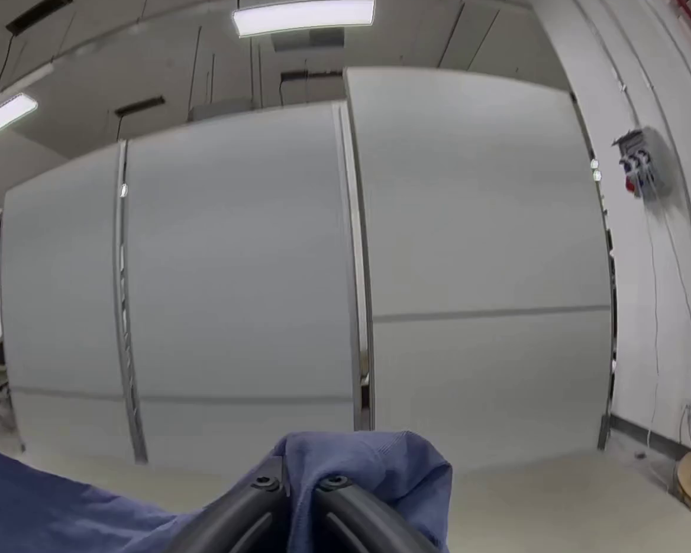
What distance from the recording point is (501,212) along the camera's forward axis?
4.258 feet

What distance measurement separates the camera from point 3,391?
2.832 meters

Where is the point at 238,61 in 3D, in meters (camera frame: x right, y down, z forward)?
(-1.785, -4.052, 5.262)

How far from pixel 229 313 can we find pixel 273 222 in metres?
0.394

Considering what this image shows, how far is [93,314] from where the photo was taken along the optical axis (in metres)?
1.224

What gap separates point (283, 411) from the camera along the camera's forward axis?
1.217m

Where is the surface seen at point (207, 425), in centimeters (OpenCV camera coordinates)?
(-56.1, 60.8, 120.6)

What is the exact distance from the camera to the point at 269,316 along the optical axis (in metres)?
1.249

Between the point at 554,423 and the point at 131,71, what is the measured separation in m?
7.420

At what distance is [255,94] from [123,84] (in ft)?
8.969

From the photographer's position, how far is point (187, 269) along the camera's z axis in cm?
126.2

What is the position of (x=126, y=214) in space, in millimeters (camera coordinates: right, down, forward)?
(-962, -310, 1281)

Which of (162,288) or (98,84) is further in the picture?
(98,84)

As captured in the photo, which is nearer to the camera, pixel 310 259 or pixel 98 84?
pixel 310 259

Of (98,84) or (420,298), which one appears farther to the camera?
(98,84)

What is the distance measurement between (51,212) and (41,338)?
26.05 inches

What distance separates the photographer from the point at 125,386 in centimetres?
120.1

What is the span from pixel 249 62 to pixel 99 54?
2734 mm

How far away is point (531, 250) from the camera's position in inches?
50.71

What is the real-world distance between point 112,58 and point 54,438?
20.109ft

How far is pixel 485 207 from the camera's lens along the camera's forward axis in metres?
1.297
